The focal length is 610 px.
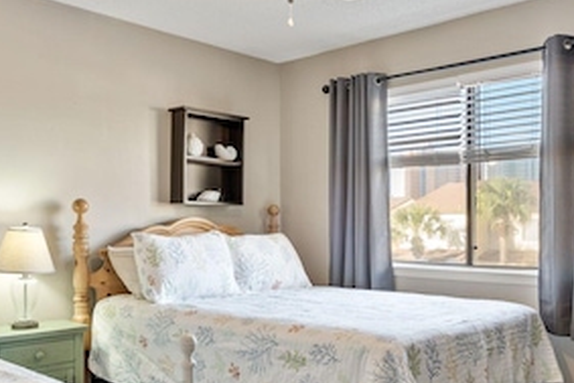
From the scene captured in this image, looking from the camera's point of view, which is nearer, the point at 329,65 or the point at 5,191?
the point at 5,191

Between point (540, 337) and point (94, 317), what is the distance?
2464 mm

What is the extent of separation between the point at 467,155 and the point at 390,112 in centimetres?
69

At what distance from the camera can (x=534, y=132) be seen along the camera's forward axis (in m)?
3.58

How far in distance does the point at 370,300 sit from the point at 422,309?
1.28 ft

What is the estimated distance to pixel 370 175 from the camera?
162 inches

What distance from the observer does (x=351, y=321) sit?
273 centimetres

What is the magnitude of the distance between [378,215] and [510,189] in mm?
870

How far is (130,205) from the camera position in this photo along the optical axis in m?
3.98

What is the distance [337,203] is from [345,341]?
196 centimetres

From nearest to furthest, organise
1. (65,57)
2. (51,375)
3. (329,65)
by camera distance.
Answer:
(51,375) < (65,57) < (329,65)

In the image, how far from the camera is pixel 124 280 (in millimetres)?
3601

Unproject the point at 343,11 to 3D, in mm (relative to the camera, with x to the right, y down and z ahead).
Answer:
(351, -1084, 3775)

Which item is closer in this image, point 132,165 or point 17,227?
point 17,227

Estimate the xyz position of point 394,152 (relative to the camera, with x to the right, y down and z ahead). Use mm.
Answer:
(756, -261, 4263)

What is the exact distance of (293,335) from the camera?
102 inches

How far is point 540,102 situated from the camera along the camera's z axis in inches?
139

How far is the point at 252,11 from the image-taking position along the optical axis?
378 centimetres

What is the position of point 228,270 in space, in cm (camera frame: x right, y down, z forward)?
(-35, 49, 370)

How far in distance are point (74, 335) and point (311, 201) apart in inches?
82.1

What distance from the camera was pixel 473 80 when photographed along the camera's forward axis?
3821 mm

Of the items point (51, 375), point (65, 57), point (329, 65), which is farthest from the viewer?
point (329, 65)
